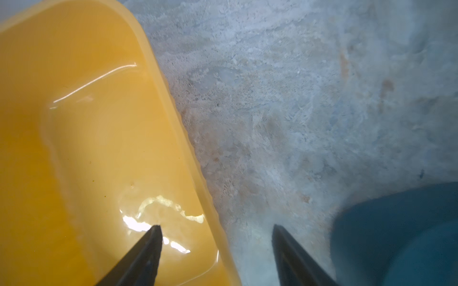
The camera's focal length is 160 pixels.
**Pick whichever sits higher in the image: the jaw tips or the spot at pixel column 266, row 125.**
The spot at pixel column 266, row 125.

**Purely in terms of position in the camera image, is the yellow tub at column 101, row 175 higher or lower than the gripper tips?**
Higher.

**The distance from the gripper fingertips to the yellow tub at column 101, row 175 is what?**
13.8 cm.

